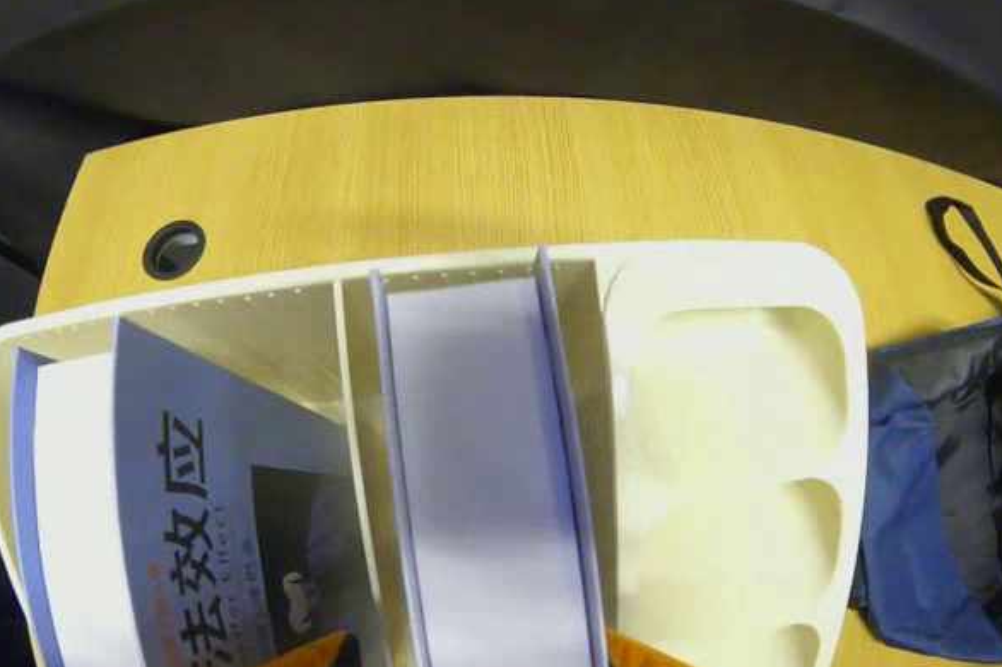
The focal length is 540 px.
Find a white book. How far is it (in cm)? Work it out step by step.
Position in the image: (479, 401)
Edges: (407, 591), (595, 565)
Apparent size = √((595 − 407)² + (591 − 565)²) = 190 px
True size ≈ 4.0 cm
Distance from the camera = focal length × true size ÷ apparent size = 540 × 4.0 ÷ 190 = 11.4 cm
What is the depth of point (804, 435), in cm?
15.9
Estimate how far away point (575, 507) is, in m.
0.109
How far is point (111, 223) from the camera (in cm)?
34.3
